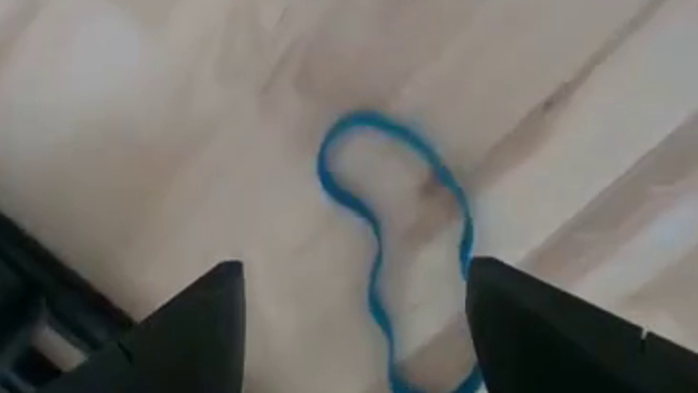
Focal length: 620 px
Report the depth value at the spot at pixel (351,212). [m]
0.278 metres.

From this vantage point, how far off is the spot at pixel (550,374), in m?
0.082 metres.

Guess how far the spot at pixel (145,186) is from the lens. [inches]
10.9 inches.

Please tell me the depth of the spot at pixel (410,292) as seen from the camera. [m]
0.290 metres.

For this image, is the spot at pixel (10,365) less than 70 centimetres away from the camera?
Yes.

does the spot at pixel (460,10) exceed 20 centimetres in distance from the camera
Yes.

